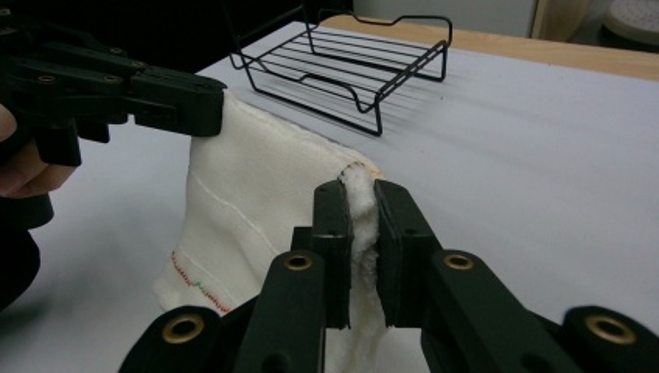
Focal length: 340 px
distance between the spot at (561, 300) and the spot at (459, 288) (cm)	15.5
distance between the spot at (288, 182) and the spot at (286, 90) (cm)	29.4
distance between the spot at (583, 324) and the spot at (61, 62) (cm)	22.0
